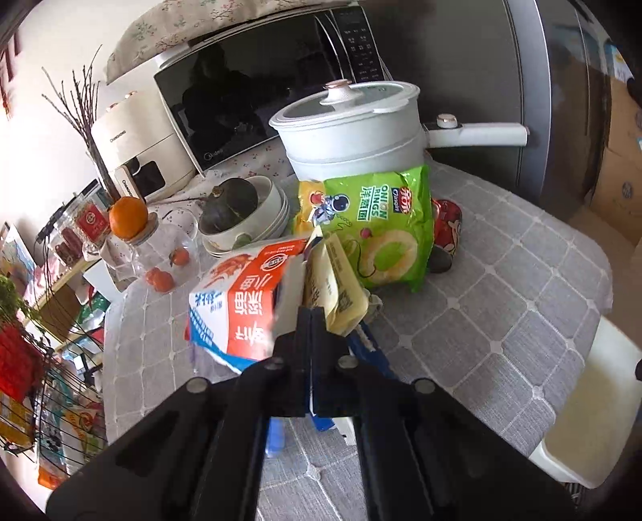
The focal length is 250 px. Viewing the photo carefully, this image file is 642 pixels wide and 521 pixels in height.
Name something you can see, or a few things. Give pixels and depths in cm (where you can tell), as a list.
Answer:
- yellow wrapper [341,289]
- microwave [261,92]: 40.2 cm
- squash [237,209]: 37.2 cm
- red can [447,233]: 25.0 cm
- white pot [353,132]: 26.4 cm
- grey tablecloth [502,305]: 20.8 cm

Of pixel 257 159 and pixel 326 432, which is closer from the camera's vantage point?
pixel 326 432

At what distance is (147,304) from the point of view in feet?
1.310

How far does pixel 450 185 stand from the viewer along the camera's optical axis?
0.371 m

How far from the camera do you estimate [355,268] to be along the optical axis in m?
0.271

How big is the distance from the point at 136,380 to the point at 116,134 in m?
0.528

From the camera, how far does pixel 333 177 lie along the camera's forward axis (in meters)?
0.319

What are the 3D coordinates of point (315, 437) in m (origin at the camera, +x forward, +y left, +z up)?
(0.185, -0.004, -0.174)

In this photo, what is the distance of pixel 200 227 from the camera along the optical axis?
398 millimetres

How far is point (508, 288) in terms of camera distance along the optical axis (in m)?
0.216

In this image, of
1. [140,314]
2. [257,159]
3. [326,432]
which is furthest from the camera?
[257,159]

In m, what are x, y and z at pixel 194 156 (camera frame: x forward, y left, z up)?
(0.430, 0.233, 0.194)

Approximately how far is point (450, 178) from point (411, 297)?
26.4 centimetres

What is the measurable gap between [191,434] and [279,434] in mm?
197

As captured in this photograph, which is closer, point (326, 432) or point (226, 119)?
point (326, 432)

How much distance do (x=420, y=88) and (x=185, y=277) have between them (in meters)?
0.768

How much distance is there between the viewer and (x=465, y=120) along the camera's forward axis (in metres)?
0.457

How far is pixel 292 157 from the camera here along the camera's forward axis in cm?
34.7
